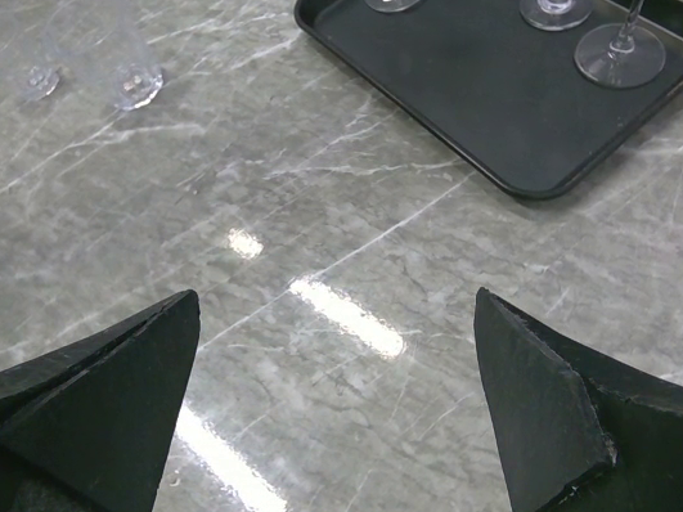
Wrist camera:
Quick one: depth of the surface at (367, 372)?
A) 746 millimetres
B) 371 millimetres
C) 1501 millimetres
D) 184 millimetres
B
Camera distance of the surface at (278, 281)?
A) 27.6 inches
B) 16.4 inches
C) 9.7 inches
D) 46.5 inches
B
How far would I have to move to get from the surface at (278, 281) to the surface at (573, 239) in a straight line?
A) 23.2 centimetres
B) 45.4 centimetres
A
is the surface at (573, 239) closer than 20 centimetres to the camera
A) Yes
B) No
B
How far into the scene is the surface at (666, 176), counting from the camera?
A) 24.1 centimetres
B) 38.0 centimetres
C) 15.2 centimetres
B
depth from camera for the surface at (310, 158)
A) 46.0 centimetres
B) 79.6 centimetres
A
